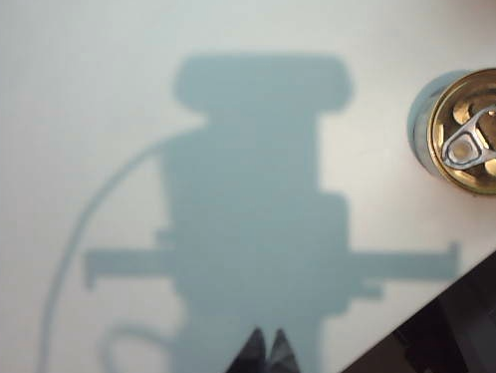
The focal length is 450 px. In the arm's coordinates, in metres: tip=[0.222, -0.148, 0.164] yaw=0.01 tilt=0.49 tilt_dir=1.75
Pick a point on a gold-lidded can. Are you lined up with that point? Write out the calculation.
Gold-lidded can: pixel (484, 135)
Where the gripper would land: (317, 233)
Gap right in the picture ≈ 0.073 m
Gap up in the picture ≈ 0.051 m
Picture right, in the arm's axes = (cos(yaw), sin(yaw)) = (cos(0.01), sin(0.01)) = (1.000, 0.010)
Picture up, in the arm's axes = (-sin(yaw), cos(yaw)) = (-0.010, 1.000)
Move = gap right × picture right + gap up × picture up = 0.073 × (1.000, 0.010) + 0.051 × (-0.010, 1.000) = (0.072, 0.052) m
Target = tip + move = (0.222, -0.148) + (0.072, 0.052) = (0.294, -0.096) m
Length of the move = √(0.072² + 0.052²) = 0.089 m
Lined up (within 0.02 m)? 0.089 ≥ 0.02, so no
